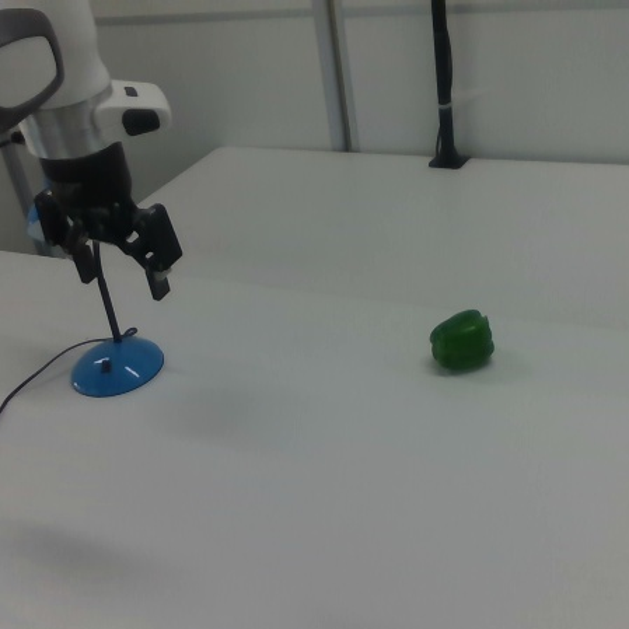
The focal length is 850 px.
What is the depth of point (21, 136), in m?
0.758
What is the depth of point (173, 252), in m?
0.829
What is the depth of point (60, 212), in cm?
84.9
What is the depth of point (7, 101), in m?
0.642
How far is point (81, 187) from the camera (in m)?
0.769
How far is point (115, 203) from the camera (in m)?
0.793
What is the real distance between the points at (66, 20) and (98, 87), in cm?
6.4
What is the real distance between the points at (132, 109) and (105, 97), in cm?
2.4
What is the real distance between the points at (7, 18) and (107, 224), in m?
0.221
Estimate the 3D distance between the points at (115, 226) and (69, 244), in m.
0.078
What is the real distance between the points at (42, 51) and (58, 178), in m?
0.138
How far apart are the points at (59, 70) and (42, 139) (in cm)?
7.5
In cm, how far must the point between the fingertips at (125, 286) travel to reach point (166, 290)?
5.8
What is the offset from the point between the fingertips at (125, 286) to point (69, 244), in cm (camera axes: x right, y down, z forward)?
-5.1, -4.1, -2.4
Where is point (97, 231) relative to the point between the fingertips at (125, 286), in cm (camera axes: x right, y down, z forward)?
-1.3, -5.0, -5.5
